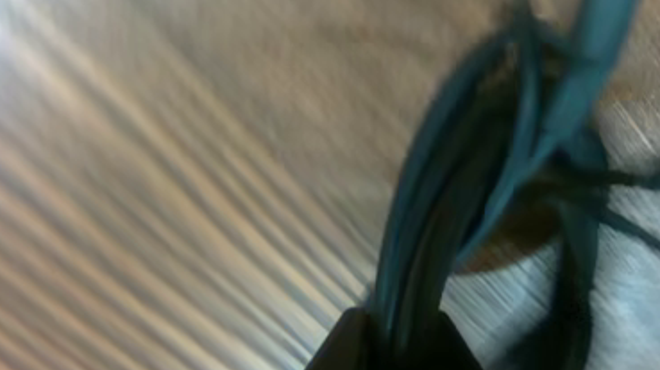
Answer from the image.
Q1. What distance is the spot at pixel 607,154 from the camera at? Answer in cm. Return JSON.
A1. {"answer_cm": 14.9}

Q2. The spot at pixel 501,52 closer than the spot at pixel 104,306? Return JSON.
A2. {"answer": true}

Q3. Under 9.7 cm from the camera, the spot at pixel 541,165? Return JSON.
A3. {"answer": false}

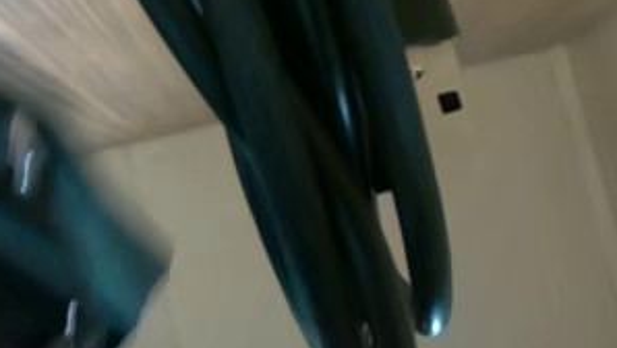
Q4. What distance is the spot at pixel 603,338 from the camera at? Answer in cm. Return JSON.
A4. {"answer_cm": 93.0}

Q5. The spot at pixel 148,346 closer than the spot at pixel 92,23? Return JSON.
A5. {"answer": false}

Q6. Under 30 cm from the camera, the spot at pixel 129,259? Return JSON.
A6. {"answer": true}

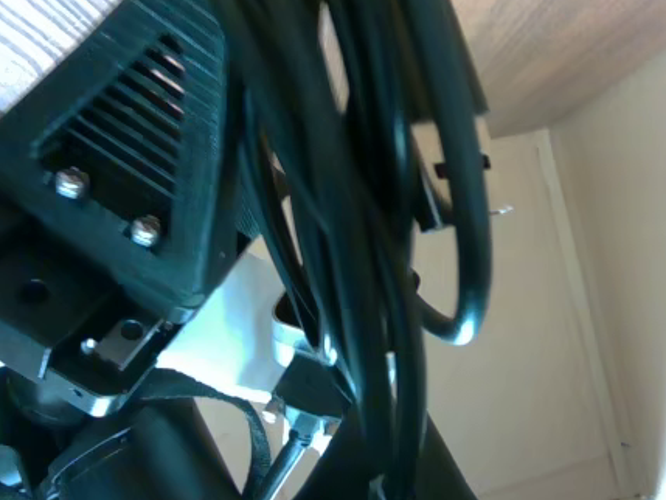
Q7. What distance is the spot at pixel 6,260 from the camera at? Answer in cm. Return JSON.
A7. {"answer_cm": 13.5}

Q8. The spot at pixel 530,424 closer than the spot at pixel 267,3? Return JSON.
A8. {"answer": false}

Q9. Under 100 cm from the camera, the spot at pixel 590,69? Return JSON.
A9. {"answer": true}

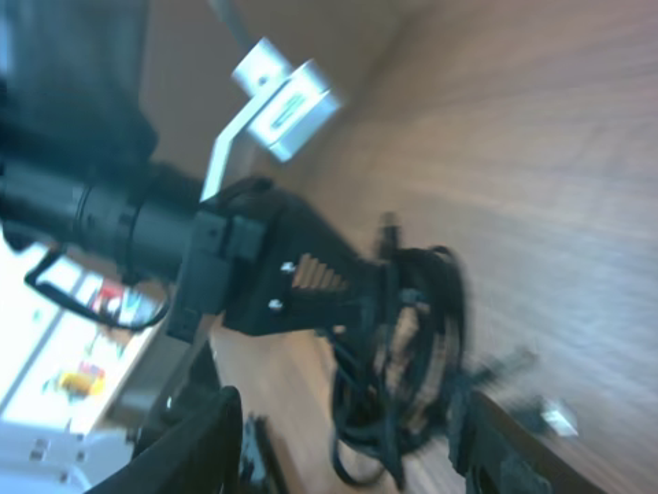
Q10. What distance is the spot at pixel 372,331 from the camera at? Answer in cm. Return JSON.
A10. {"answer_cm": 23.2}

Q11. The spot at pixel 618,76 closer than the spot at pixel 406,32? Return JSON.
A11. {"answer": true}

Q12. Under 200 cm from the camera, the spot at pixel 381,80? Return JSON.
A12. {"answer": true}

